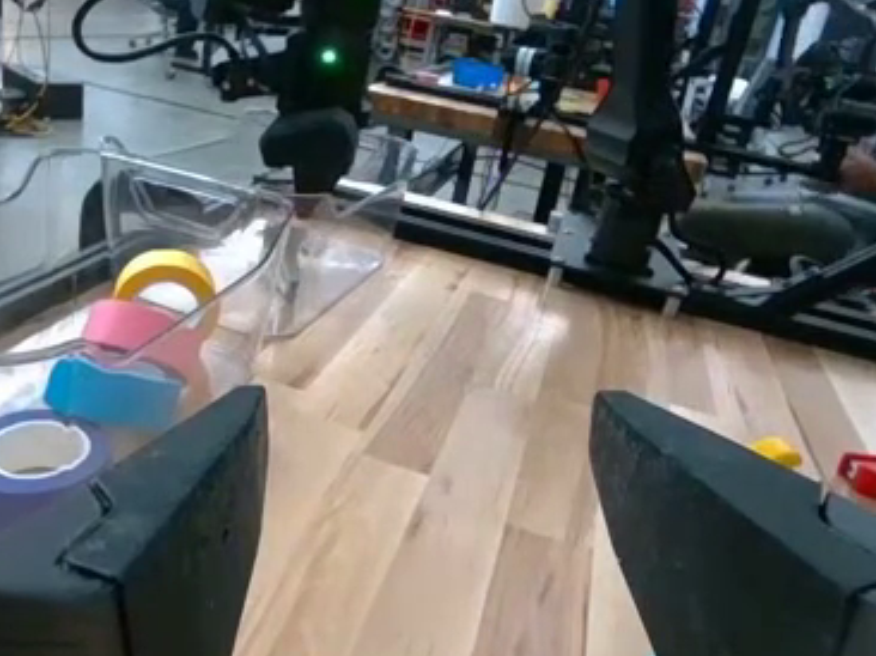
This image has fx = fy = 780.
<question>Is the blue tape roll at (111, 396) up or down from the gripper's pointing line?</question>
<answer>down</answer>
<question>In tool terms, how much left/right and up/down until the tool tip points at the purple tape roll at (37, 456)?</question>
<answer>6.0 inches left, 4.7 inches down</answer>
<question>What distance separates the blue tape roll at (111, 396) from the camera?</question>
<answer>14.3 inches</answer>
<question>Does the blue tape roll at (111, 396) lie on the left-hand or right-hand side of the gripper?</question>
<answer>left</answer>
